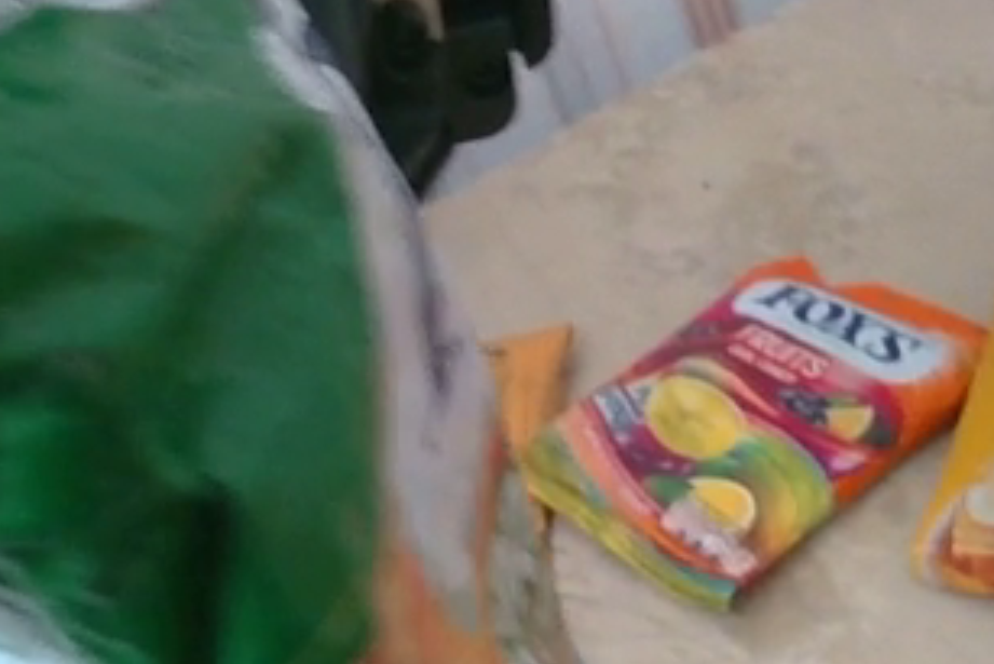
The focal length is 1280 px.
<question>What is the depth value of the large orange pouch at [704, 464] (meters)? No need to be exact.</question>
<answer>0.48m.</answer>
